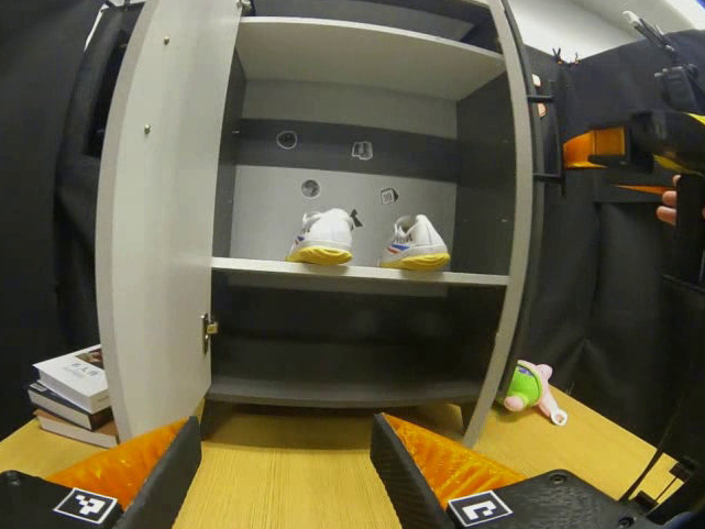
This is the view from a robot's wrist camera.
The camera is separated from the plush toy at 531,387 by 63.5 cm.
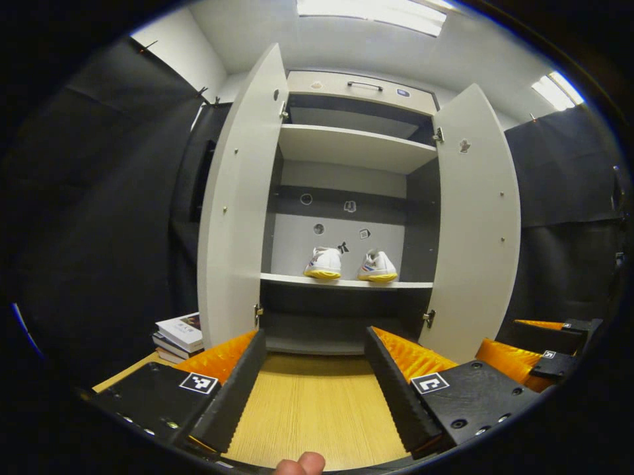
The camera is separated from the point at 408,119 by 57.5 cm.
